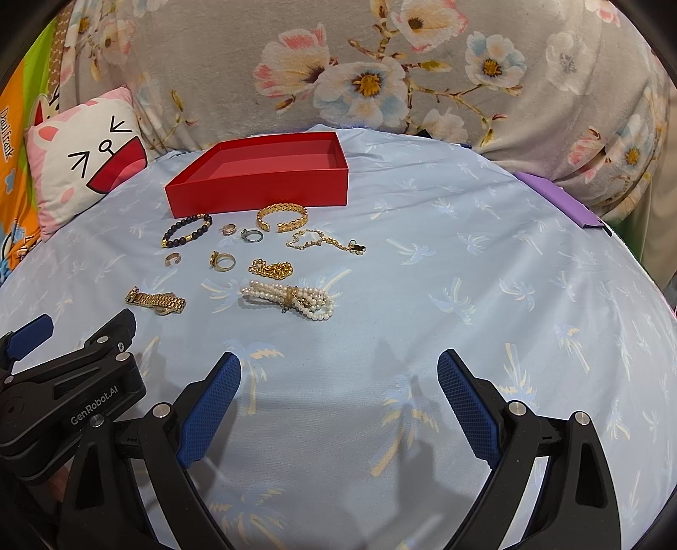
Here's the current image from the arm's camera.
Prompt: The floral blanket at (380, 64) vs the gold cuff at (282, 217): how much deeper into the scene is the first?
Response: 12.8 cm

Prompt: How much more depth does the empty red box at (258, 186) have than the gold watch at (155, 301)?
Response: 10.7 cm

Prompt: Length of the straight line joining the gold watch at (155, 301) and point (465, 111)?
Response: 71.4 cm

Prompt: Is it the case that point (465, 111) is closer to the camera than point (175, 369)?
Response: no

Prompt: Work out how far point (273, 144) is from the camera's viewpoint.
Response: 45.8 cm

